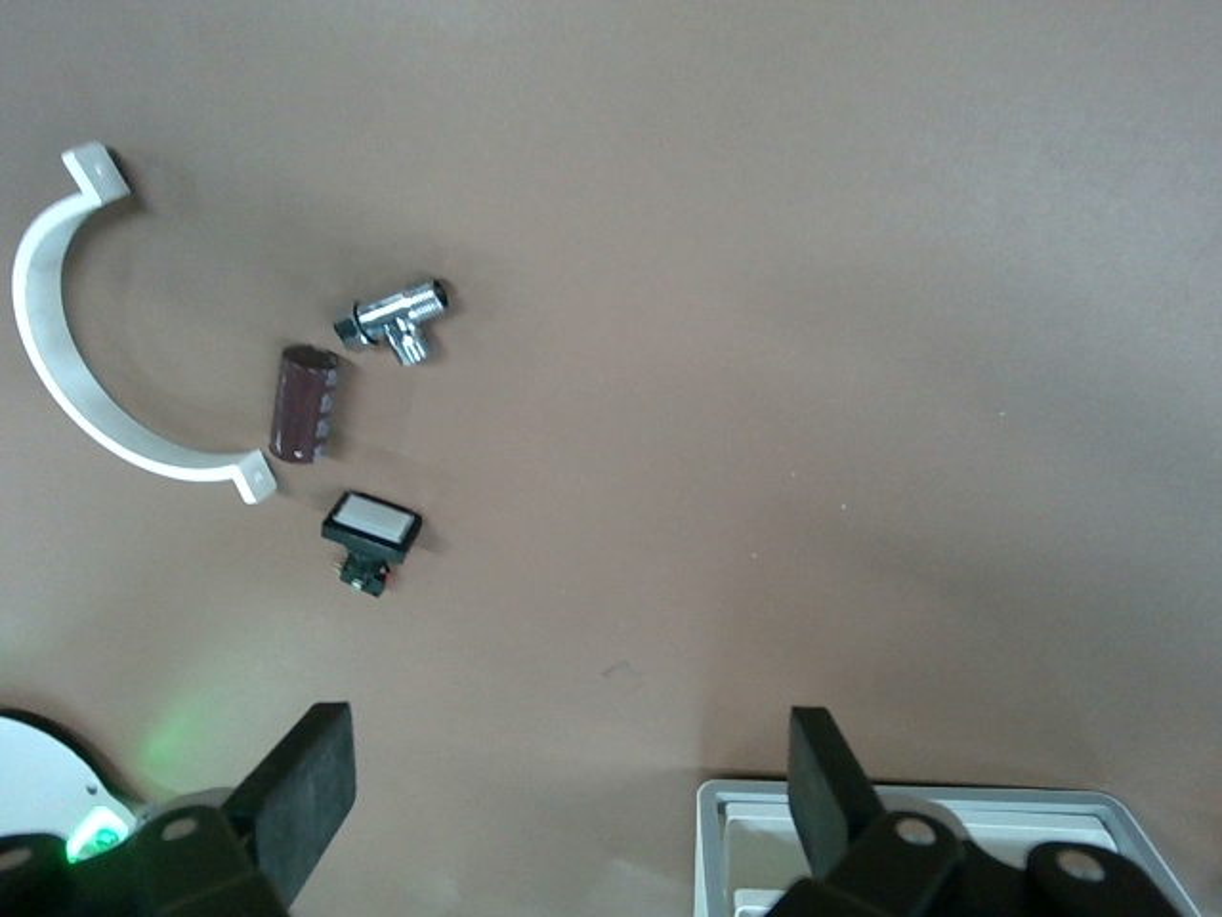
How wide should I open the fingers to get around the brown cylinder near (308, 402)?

A grasp on the brown cylinder near (308, 402) requires a jaw opening of about 1 inch.

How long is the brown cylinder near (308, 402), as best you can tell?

The estimated length of the brown cylinder near (308, 402) is 3 inches.

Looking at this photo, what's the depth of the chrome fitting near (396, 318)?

In this image, the depth of the chrome fitting near (396, 318) is roughly 15 inches.

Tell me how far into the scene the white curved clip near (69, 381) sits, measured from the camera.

The white curved clip near (69, 381) sits 17 inches from the camera.

